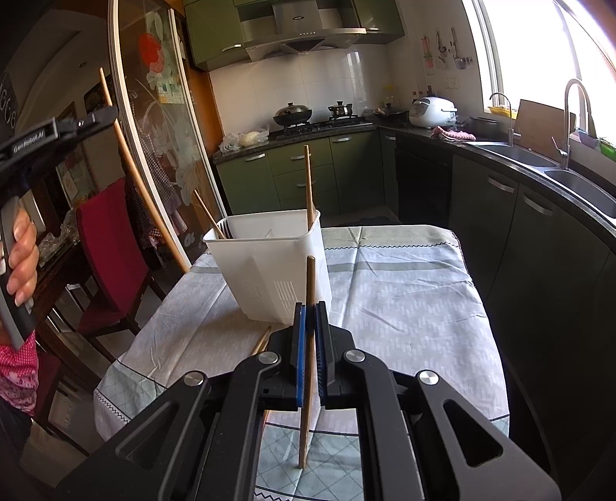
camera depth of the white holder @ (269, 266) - 10.7 inches.
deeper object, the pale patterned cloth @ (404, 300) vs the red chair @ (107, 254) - The red chair.
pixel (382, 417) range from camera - 1.9 inches.
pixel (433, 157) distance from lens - 39.4 inches.
